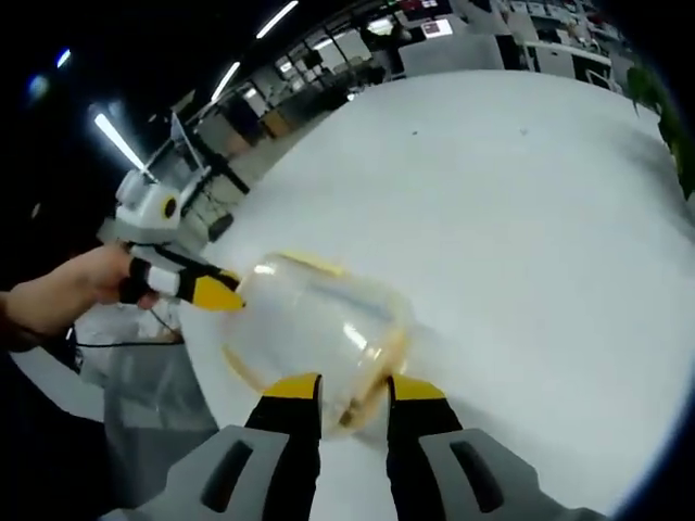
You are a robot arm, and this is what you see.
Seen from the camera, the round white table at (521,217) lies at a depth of 7.5 inches.
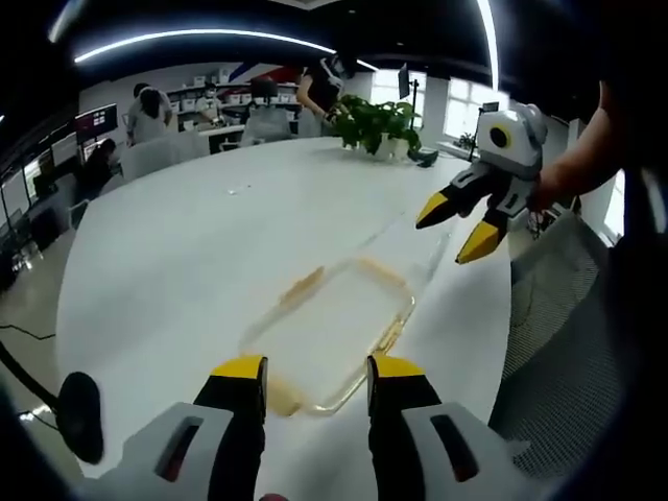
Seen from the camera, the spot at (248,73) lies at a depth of 146.0 inches.
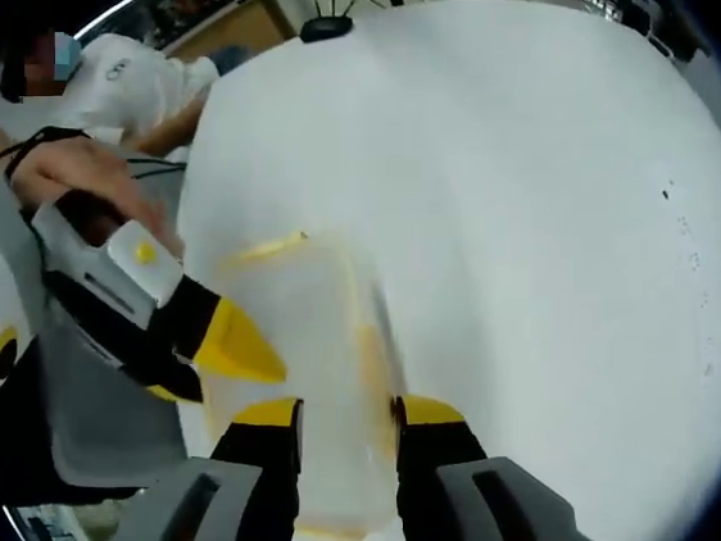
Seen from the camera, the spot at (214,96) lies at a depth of 15.1 inches.
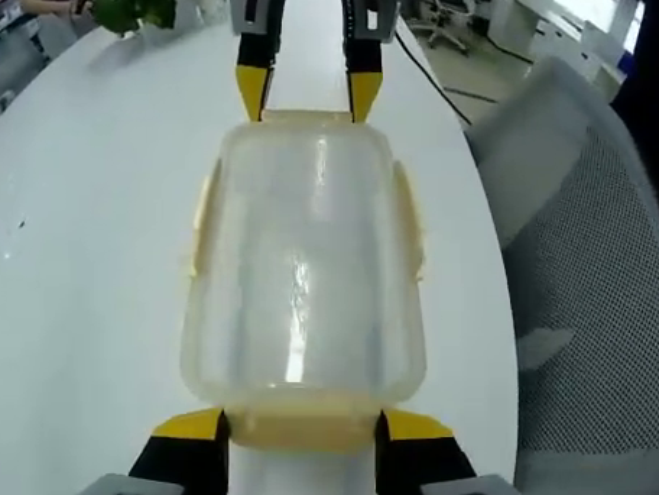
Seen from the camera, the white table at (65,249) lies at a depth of 9.9 inches.
